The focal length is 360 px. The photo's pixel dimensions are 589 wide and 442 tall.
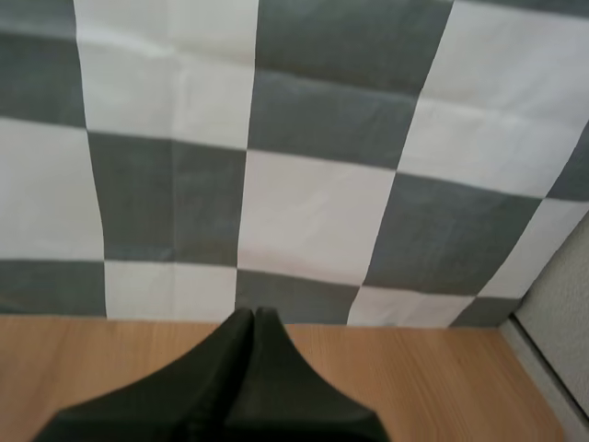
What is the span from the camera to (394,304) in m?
0.479

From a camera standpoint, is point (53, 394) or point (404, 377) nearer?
point (53, 394)

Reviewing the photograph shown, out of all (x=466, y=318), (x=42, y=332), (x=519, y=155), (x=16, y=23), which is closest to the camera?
(x=16, y=23)

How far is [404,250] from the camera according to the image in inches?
16.70

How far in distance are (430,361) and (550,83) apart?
351 mm

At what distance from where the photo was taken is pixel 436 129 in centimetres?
34.6

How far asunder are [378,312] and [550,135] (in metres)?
0.287

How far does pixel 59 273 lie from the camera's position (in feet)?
1.352

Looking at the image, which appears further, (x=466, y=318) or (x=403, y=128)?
(x=466, y=318)

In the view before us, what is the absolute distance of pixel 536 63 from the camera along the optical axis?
12.17 inches

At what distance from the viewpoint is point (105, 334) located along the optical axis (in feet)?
1.388

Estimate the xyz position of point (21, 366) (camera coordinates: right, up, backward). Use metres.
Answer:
(-0.293, -0.152, -0.377)

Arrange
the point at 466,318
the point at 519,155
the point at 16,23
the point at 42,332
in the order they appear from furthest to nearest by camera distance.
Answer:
the point at 466,318 → the point at 42,332 → the point at 519,155 → the point at 16,23

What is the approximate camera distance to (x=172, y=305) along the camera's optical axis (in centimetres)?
45.1

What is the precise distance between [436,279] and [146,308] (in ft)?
1.204

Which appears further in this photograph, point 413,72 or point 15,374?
point 15,374

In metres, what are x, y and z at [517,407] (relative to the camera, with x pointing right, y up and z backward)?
(0.276, -0.228, -0.441)

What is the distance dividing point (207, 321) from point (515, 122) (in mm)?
415

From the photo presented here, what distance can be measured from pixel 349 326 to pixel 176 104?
0.356 m

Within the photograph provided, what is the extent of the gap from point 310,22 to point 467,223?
0.266m

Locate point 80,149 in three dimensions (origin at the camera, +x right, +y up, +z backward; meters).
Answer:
(-0.215, 0.075, -0.351)

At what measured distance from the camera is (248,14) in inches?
11.72

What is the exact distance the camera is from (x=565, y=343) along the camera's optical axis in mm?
428
